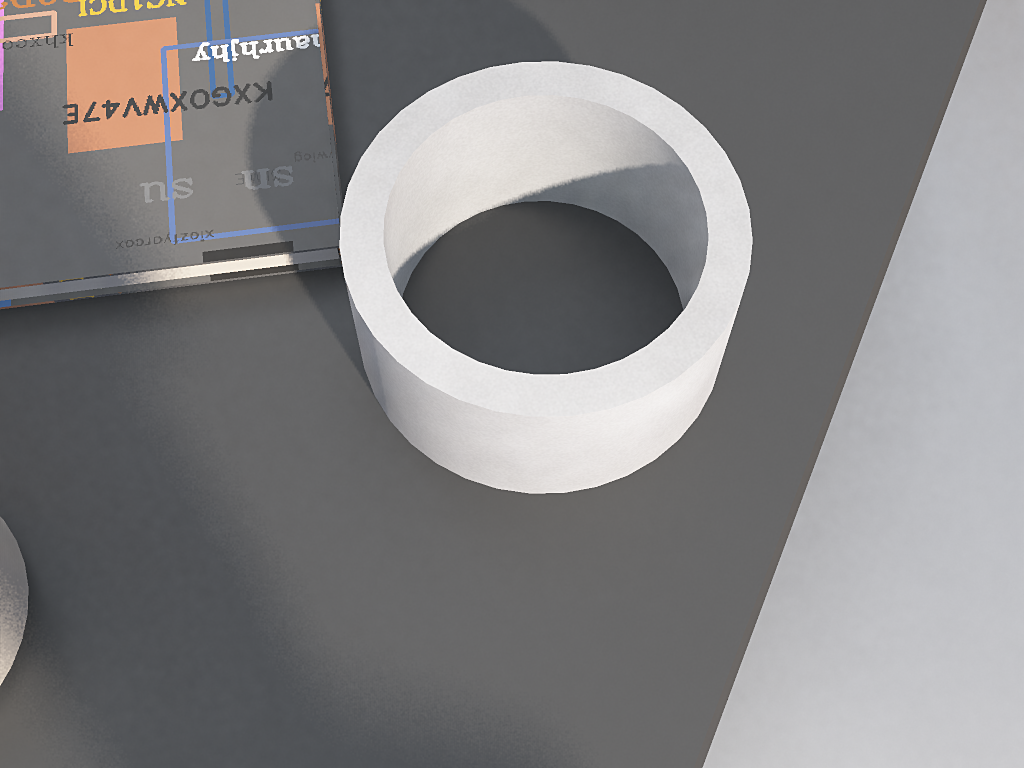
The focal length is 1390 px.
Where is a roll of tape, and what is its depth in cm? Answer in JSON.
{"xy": [560, 159], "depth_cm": 36.6}
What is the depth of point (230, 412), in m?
0.358
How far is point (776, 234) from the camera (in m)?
0.381
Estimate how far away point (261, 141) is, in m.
0.379
